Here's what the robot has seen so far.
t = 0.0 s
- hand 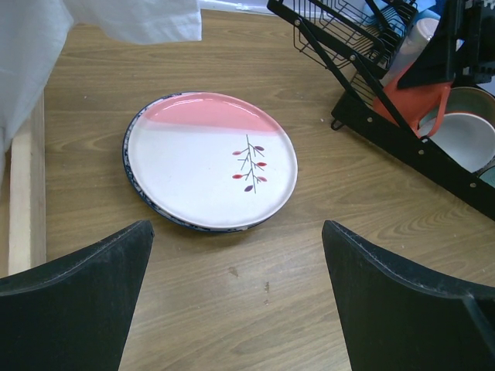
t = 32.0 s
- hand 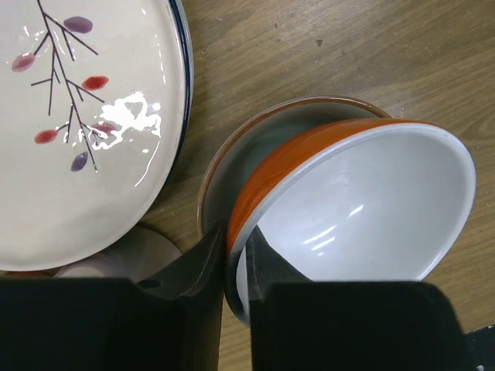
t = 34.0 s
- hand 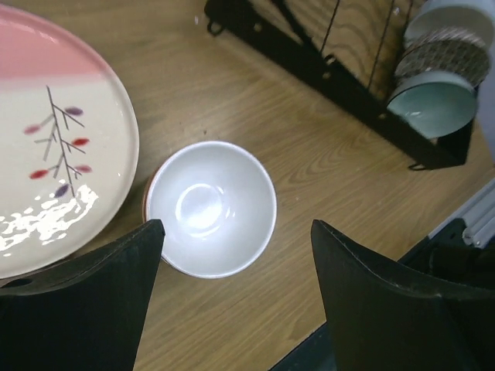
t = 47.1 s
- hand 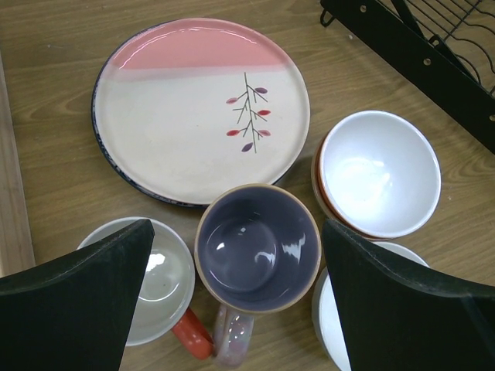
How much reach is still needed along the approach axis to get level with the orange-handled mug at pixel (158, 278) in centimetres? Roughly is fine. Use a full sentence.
Along the tool axis, the orange-handled mug at pixel (158, 278) sits beyond the tool tip by 4 centimeters.
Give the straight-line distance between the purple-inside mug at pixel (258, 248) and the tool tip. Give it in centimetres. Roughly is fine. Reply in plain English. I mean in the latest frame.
Distance from the fingertips to the purple-inside mug at pixel (258, 248): 17 centimeters.
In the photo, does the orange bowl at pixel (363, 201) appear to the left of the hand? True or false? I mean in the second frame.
false
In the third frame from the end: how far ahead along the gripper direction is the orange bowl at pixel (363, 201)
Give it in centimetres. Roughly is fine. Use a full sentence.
Measured along the approach axis, the fingertips are short of the orange bowl at pixel (363, 201) by 2 centimeters.
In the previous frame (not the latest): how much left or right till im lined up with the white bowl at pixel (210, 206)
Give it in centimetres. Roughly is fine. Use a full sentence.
Measured left/right from the fingertips, the white bowl at pixel (210, 206) sits 3 centimeters left.
